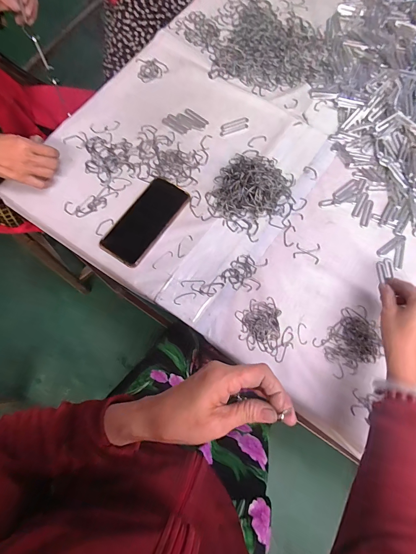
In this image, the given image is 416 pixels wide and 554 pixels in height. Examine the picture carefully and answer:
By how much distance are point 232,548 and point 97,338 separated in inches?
40.79

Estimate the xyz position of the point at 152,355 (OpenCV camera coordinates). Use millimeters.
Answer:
(-122, 170, 670)

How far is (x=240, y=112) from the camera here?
62.3 centimetres

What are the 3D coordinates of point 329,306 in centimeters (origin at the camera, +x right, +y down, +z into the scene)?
(19.6, 4.8, 49.6)

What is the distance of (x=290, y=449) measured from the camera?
3.751 ft

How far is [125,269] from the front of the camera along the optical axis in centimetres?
50.9

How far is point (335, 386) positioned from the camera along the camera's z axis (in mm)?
461

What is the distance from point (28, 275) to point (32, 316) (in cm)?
17.8

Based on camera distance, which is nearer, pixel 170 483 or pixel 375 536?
pixel 375 536

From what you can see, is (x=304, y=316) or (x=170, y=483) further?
(x=304, y=316)

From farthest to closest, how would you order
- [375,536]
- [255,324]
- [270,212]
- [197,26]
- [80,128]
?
1. [197,26]
2. [80,128]
3. [270,212]
4. [255,324]
5. [375,536]

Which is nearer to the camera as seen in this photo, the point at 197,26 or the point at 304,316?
the point at 304,316

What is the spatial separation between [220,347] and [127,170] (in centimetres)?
36.7

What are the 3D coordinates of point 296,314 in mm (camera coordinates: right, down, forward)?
(142, 61, 492)

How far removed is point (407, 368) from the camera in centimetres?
36.1

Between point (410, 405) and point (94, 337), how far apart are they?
1.180 meters

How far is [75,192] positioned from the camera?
0.562 meters

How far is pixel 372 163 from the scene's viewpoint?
578mm

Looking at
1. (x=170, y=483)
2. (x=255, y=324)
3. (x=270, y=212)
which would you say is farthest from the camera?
(x=270, y=212)

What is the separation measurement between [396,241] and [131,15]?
97.5 cm

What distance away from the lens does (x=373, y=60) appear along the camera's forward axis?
2.161 ft

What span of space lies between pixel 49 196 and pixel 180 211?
24.5 centimetres

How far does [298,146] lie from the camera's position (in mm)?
599
